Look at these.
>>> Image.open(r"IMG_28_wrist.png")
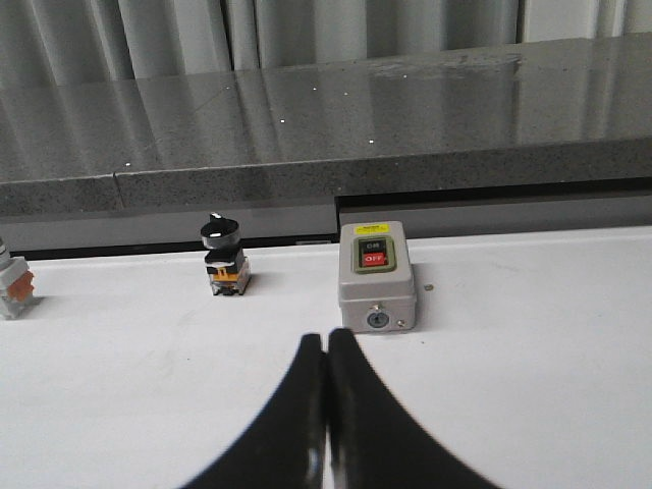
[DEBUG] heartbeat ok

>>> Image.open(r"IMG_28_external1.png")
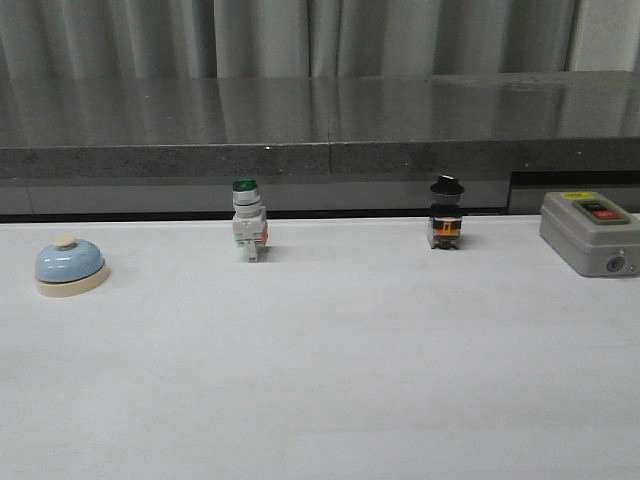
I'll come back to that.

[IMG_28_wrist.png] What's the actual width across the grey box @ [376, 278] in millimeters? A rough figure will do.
around 57 millimeters
